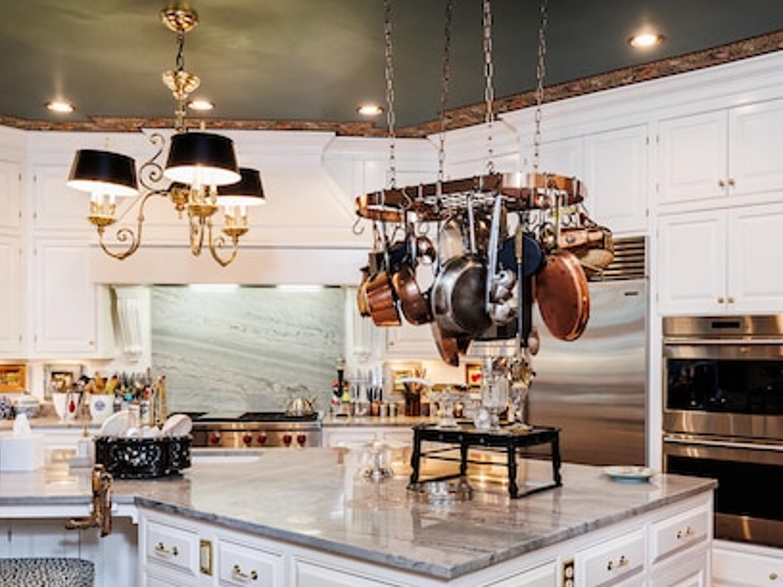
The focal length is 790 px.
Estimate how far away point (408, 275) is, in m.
2.66
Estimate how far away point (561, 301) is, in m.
2.47
